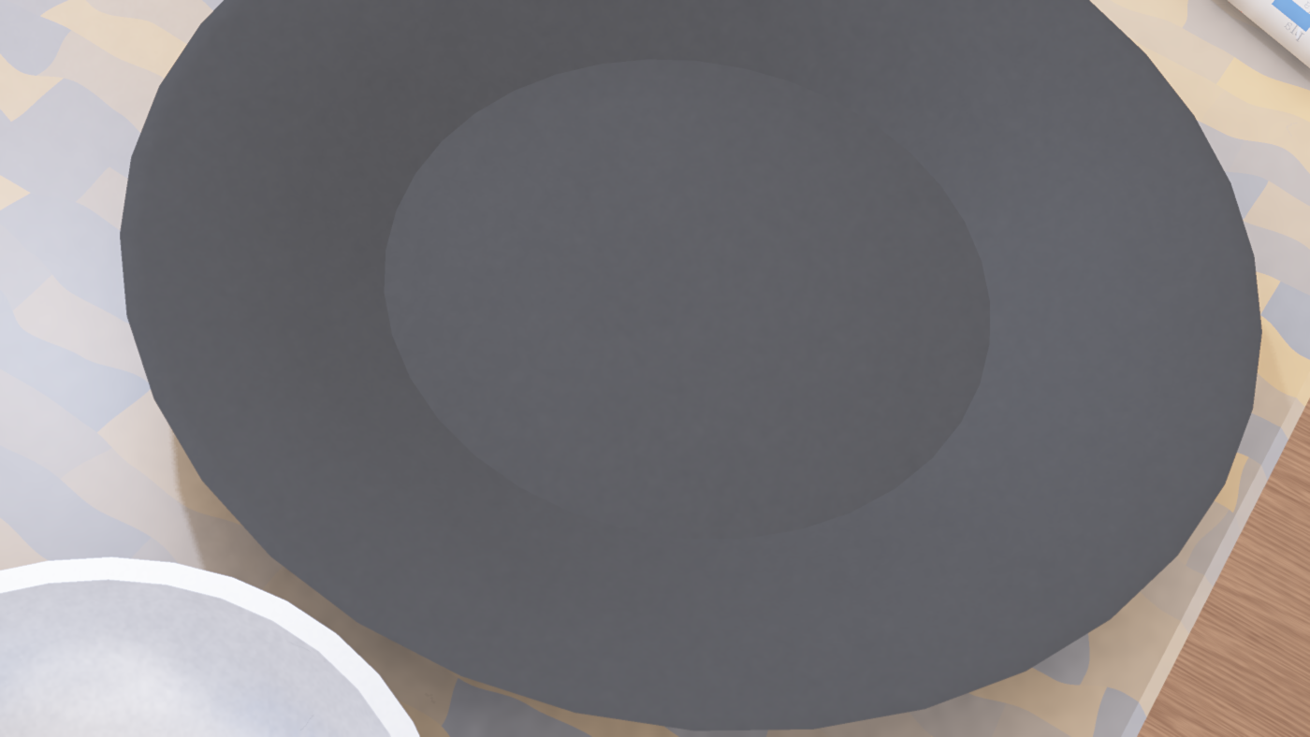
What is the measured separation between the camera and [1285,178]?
0.31m

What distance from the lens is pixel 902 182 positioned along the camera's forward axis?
0.30 m

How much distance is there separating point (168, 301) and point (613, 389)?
65 millimetres

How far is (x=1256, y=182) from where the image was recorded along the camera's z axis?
31.2 cm

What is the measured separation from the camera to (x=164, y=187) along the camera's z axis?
0.26m

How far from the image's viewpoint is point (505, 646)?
0.740 ft

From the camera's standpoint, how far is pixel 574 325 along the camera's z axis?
0.27 m

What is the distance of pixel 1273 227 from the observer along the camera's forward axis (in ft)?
1.00

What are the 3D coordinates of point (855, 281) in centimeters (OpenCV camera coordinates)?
(3.2, -1.4, 28.5)

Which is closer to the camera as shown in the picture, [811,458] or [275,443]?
[275,443]

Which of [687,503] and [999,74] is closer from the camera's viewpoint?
[687,503]

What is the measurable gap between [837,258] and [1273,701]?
0.89m

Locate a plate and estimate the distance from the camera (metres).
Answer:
(696,334), 0.275 metres

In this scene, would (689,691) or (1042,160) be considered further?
(1042,160)

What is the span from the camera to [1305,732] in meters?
1.07

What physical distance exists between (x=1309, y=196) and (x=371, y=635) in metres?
0.18

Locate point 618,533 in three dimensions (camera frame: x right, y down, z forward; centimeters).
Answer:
(-0.5, 2.3, 25.3)
